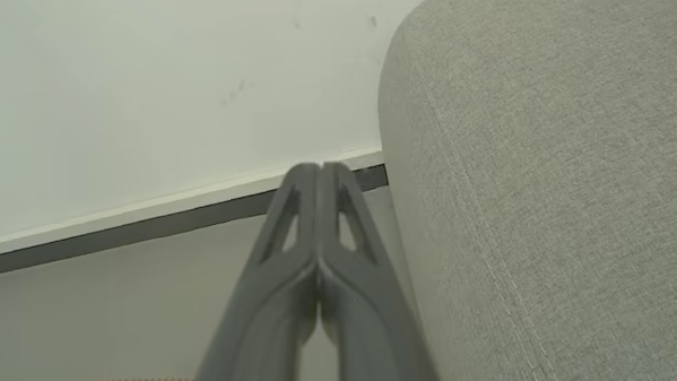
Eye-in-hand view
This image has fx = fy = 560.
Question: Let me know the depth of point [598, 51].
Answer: 0.32 m

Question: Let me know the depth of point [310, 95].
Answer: 0.71 m

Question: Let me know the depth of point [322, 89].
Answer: 0.70 m

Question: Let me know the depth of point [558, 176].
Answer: 0.27 m

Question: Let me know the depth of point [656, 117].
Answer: 0.27 m

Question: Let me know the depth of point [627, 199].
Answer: 0.25 m

